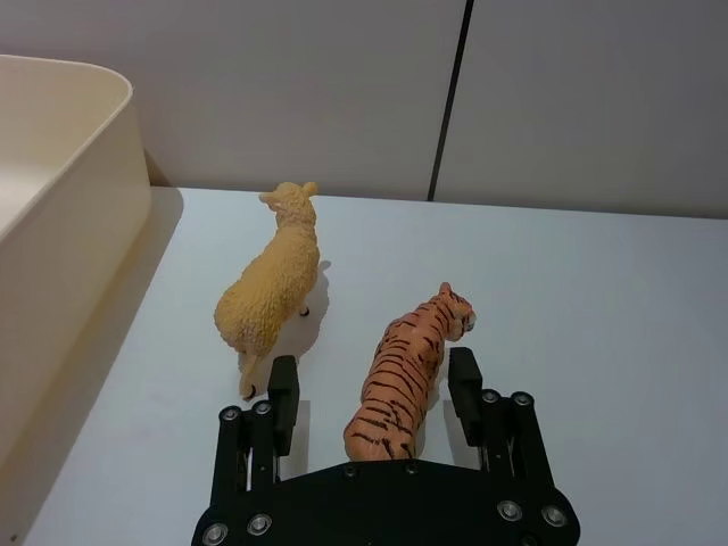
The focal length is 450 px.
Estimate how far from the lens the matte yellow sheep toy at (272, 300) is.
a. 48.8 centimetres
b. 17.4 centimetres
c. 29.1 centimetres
b

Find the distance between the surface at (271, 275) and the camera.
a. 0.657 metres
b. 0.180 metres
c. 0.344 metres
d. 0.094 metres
b

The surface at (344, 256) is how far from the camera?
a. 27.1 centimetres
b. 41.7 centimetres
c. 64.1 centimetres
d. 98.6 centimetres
a

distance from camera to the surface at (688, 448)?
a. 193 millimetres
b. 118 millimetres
a

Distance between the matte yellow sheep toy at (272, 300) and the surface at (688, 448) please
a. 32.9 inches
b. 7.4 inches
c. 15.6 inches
b

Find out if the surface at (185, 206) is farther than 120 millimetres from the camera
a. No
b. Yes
b

